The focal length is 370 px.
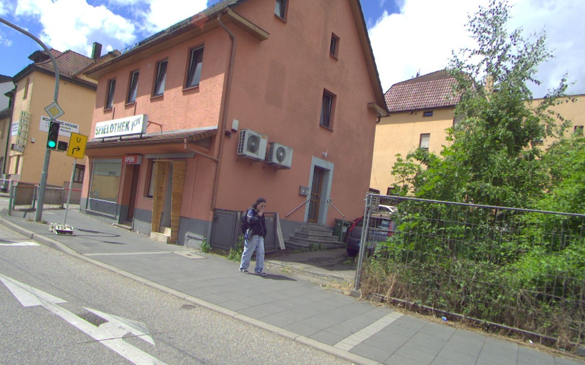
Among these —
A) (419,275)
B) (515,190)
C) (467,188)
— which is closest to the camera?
(419,275)

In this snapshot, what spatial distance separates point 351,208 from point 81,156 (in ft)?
34.3

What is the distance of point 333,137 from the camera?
1489cm

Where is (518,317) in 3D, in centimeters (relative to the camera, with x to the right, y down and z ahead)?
(351, 204, 588)

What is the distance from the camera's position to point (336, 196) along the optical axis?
15.1m

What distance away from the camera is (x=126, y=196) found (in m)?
14.2

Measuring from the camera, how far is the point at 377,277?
707 cm

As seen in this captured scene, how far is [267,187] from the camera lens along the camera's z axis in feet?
40.0

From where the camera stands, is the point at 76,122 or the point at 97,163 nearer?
the point at 97,163

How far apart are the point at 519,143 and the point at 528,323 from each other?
4250 millimetres

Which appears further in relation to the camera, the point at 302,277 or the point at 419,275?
the point at 302,277

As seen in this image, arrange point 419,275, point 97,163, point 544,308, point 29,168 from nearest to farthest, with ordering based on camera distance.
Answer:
point 544,308
point 419,275
point 97,163
point 29,168

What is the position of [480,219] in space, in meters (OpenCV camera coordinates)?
(4.16, 0.81, 8.45)

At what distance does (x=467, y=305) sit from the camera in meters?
6.37

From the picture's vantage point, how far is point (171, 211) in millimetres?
12081

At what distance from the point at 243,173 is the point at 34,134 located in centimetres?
2128

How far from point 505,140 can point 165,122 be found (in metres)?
9.99

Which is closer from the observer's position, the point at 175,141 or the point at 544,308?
the point at 544,308

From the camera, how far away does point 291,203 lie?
13089mm

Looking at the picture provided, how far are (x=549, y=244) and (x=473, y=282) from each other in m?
1.73

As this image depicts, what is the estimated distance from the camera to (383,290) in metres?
6.99

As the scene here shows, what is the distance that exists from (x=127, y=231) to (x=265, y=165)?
569 centimetres

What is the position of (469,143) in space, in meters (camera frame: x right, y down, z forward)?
(3.95, -0.83, 8.66)
